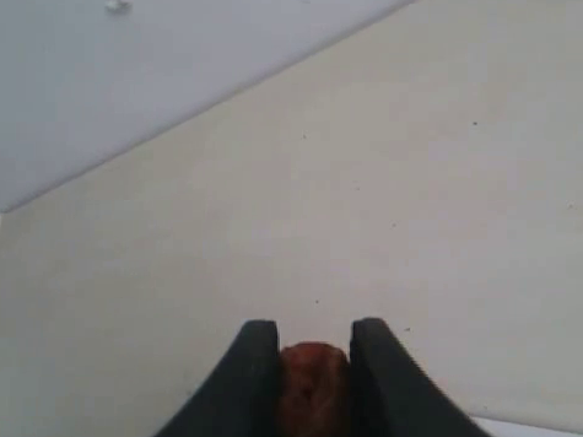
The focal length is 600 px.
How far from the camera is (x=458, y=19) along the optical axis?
0.348 meters

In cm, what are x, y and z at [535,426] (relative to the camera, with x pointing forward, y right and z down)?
(26.9, 10.8, 9.1)

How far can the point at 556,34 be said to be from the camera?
0.301 metres

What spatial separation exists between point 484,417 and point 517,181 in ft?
0.379

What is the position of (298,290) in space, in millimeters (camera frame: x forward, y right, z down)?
(398, 5, 47)

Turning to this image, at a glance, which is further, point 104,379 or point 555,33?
point 104,379

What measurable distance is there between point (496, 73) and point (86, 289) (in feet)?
1.462

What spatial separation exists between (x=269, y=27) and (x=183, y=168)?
0.548 ft

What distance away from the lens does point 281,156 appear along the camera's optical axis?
17.25 inches

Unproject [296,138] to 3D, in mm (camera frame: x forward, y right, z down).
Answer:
(430, 4, -58)

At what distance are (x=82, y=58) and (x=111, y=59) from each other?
20 millimetres

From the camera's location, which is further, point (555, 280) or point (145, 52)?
point (145, 52)

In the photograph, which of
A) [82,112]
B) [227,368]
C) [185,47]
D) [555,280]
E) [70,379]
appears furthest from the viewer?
[70,379]

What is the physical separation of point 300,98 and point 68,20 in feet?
0.541

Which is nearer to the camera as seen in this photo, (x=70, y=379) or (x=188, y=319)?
(x=188, y=319)

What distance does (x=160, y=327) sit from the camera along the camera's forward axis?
50.3 cm

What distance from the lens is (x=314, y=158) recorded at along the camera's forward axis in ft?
1.352

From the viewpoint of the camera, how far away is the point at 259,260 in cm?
43.2

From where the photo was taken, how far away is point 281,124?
446 millimetres

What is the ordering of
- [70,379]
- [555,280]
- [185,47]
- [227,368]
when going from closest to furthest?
[227,368]
[555,280]
[185,47]
[70,379]

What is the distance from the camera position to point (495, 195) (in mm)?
308

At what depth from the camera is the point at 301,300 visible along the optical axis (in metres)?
0.394

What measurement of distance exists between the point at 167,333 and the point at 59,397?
0.179 metres
